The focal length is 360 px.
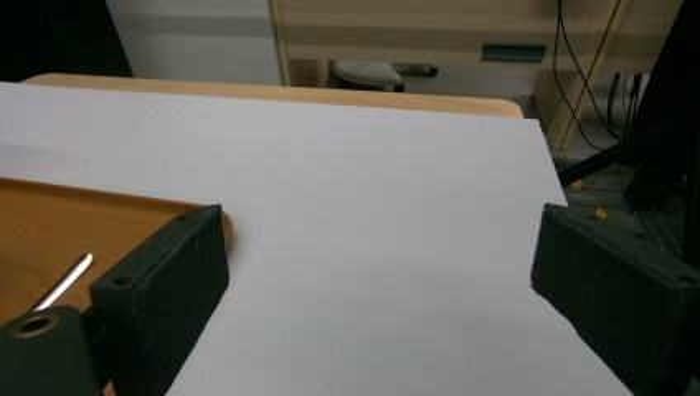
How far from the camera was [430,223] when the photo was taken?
265 mm

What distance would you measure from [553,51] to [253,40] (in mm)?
1101

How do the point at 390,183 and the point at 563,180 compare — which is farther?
the point at 563,180

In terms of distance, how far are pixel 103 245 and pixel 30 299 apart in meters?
0.050

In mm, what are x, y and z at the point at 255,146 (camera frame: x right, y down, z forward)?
(-95, -52, 364)

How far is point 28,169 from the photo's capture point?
13.62 inches

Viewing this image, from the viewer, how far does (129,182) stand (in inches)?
12.70

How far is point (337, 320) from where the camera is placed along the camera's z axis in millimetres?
206

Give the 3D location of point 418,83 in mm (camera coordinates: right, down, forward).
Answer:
(387, -639, 1999)

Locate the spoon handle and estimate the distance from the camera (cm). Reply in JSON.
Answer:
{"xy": [66, 281], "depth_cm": 23.0}

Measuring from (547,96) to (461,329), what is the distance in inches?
65.59

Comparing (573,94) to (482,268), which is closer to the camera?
(482,268)

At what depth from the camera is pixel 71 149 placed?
0.373m

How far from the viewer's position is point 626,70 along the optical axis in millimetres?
1178

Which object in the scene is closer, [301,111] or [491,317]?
[491,317]

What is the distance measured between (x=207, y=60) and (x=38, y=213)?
55.42 inches

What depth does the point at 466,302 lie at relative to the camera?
21.1 cm

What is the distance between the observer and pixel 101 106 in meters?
0.459
